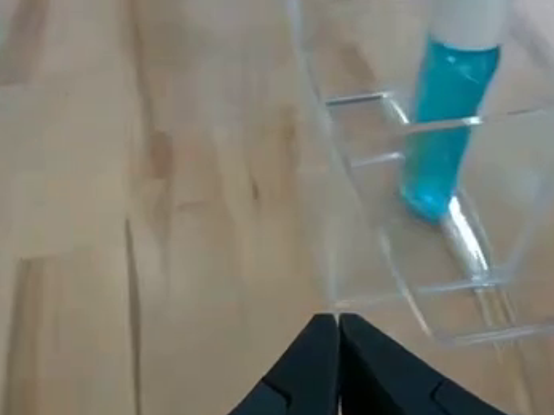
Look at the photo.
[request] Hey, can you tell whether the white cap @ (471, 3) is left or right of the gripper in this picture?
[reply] right
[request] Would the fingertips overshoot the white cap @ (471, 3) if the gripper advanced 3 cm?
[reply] Nope
